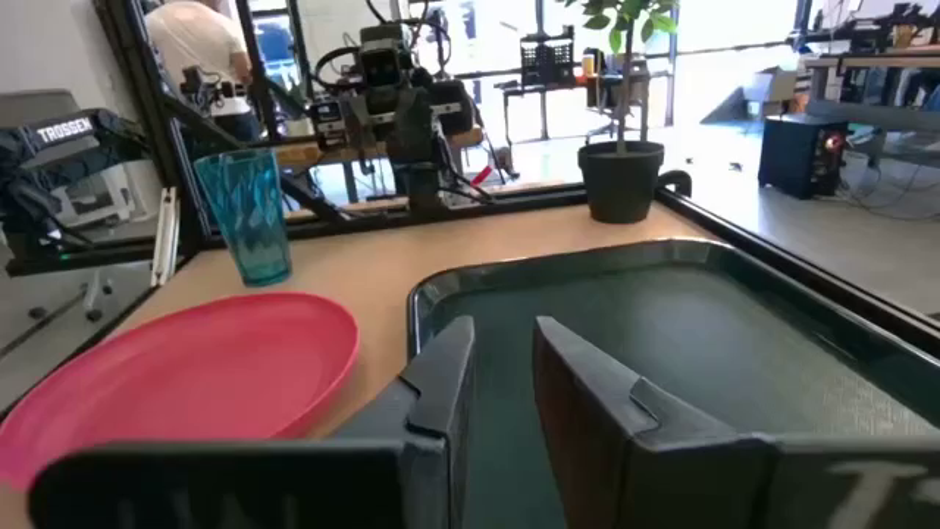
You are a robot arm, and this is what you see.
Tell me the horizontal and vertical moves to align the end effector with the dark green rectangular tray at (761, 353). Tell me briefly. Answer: Approximately 0.225 m to the right and 0.144 m down.
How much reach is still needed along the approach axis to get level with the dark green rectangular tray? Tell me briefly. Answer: 0.236 m forward.
